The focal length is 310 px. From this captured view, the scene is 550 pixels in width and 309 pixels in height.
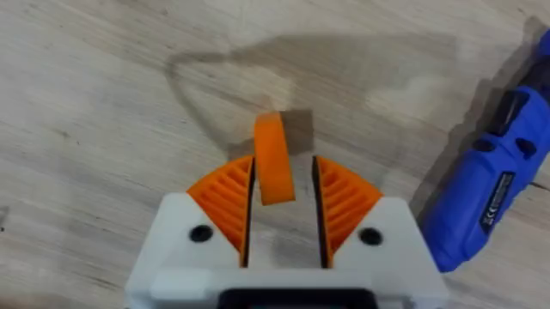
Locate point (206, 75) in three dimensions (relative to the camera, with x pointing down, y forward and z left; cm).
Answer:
(-5.8, 24.5, 5.6)

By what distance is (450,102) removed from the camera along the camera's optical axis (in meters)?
0.255

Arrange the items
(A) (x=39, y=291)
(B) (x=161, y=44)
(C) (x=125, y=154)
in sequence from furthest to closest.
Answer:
(A) (x=39, y=291), (C) (x=125, y=154), (B) (x=161, y=44)

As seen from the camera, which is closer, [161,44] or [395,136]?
[161,44]

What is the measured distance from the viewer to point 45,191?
26.6cm

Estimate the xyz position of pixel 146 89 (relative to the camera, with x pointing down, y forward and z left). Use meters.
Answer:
(-0.047, 0.246, 0.104)

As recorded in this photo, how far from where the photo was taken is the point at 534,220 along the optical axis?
285 mm

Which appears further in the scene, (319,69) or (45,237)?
(45,237)

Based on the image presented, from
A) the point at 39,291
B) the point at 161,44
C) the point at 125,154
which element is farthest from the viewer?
the point at 39,291

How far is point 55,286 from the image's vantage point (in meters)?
0.290

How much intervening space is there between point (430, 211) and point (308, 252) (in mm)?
111

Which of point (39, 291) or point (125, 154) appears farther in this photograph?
point (39, 291)

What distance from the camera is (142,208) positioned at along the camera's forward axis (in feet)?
0.892

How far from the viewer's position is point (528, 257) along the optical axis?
0.296 metres

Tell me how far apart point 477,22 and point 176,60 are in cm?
23.2

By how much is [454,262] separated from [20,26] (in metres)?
0.374

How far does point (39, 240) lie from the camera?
277 mm

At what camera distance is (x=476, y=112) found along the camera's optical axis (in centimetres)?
25.8

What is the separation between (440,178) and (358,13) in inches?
6.12

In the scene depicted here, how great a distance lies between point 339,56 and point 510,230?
22.6 centimetres

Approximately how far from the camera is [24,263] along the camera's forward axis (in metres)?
0.283

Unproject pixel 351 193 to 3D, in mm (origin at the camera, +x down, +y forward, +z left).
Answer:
(24, 171, -40)

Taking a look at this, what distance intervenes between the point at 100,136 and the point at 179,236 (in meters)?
0.161
